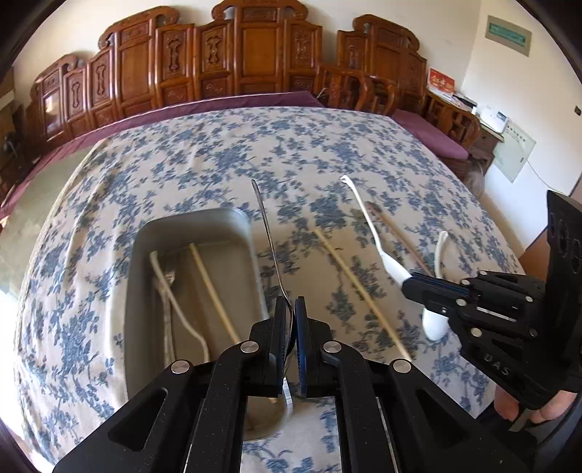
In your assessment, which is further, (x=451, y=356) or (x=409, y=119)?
(x=409, y=119)

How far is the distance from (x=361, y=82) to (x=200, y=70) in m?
0.829

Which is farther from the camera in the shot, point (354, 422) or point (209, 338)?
point (209, 338)

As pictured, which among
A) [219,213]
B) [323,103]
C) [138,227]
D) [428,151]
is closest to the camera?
[219,213]

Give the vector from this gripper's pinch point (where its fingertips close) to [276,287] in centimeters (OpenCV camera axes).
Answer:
(-1.5, 0.7, 10.1)

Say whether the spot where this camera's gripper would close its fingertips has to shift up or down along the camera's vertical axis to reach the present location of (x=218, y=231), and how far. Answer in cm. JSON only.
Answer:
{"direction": "up", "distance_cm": 5.3}

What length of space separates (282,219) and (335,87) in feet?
2.994

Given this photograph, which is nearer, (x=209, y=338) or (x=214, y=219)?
(x=209, y=338)

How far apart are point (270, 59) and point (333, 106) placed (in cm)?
46.5

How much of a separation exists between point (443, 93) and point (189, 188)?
1853 millimetres

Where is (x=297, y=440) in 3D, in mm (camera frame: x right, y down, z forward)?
(6, 167, 140)

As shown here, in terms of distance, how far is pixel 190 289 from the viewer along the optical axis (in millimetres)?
217

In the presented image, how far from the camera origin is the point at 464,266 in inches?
10.70

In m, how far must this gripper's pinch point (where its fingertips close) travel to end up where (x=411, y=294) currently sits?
0.092

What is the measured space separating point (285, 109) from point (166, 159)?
0.373 m

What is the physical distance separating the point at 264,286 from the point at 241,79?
3.914 ft

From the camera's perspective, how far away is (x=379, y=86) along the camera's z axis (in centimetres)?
69.9

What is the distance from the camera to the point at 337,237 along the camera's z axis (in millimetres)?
279

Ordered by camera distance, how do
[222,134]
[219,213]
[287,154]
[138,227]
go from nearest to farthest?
[219,213] → [138,227] → [287,154] → [222,134]

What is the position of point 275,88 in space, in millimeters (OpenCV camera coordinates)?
(-83, -875, 1001)

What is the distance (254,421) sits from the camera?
0.489 feet

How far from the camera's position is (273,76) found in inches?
37.47

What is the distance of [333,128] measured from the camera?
19.58 inches

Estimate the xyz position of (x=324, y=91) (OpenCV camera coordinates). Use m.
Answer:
(0.175, -0.801, 0.940)

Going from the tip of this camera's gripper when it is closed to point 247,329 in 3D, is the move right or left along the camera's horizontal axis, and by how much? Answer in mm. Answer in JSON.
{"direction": "left", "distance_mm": 41}

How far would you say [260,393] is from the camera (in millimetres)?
66

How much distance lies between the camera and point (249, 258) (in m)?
0.246
